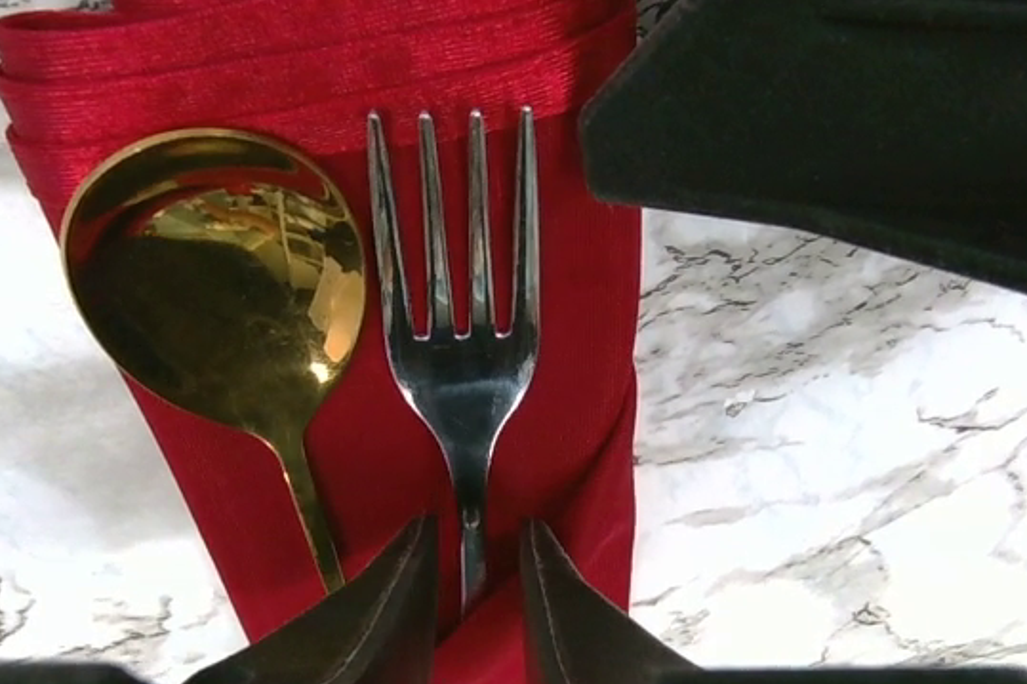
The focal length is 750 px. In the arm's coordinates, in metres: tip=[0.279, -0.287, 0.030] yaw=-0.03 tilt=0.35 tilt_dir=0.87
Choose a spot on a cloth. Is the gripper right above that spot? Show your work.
Cloth: pixel (284, 58)
Going straight down, the gripper lands at: (476, 537)
Offset right in the image ≈ -0.022 m
Offset up in the image ≈ 0.088 m
Image right, in the arm's axes = (cos(yaw), sin(yaw)) = (cos(-0.03), sin(-0.03)) = (1.000, -0.030)
Image up, in the arm's axes = (-sin(yaw), cos(yaw)) = (0.030, 1.000)
Move = offset right × image right + offset up × image up = -0.022 × (1.000, -0.030) + 0.088 × (0.030, 1.000) = (-0.019, 0.089) m
Goal = tip + move = (0.279, -0.287) + (-0.019, 0.089) = (0.260, -0.198) m
Length of the move = √((-0.019)² + 0.089²) = 0.091 m
Lined up (within 0.02 m)? 0.091 ≥ 0.02, so no
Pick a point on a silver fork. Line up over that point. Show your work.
Silver fork: pixel (462, 378)
Going straight down, the gripper lands at: (476, 537)
Offset right in the image ≈ -0.001 m
Offset up in the image ≈ 0.038 m
Image right, in the arm's axes = (cos(yaw), sin(yaw)) = (cos(-0.03), sin(-0.03)) = (1.000, -0.030)
Image up, in the arm's axes = (-sin(yaw), cos(yaw)) = (0.030, 1.000)
Move = offset right × image right + offset up × image up = -0.001 × (1.000, -0.030) + 0.038 × (0.030, 1.000) = (0.000, 0.038) m
Goal = tip + move = (0.279, -0.287) + (0.000, 0.038) = (0.279, -0.249) m
Length of the move = √(0.000² + 0.038²) = 0.038 m
Already lined up (within 0.02 m)? 0.038 ≥ 0.02, so no
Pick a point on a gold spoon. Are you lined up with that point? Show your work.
Gold spoon: pixel (212, 248)
Going straight down, the gripper lands at: (476, 537)
Offset right in the image ≈ -0.035 m
Offset up in the image ≈ 0.066 m
Image right, in the arm's axes = (cos(yaw), sin(yaw)) = (cos(-0.03), sin(-0.03)) = (1.000, -0.030)
Image up, in the arm's axes = (-sin(yaw), cos(yaw)) = (0.030, 1.000)
Move = offset right × image right + offset up × image up = -0.035 × (1.000, -0.030) + 0.066 × (0.030, 1.000) = (-0.033, 0.067) m
Goal = tip + move = (0.279, -0.287) + (-0.033, 0.067) = (0.246, -0.220) m
Length of the move = √((-0.033)² + 0.067²) = 0.075 m
Lined up (within 0.02 m)? 0.075 ≥ 0.02, so no
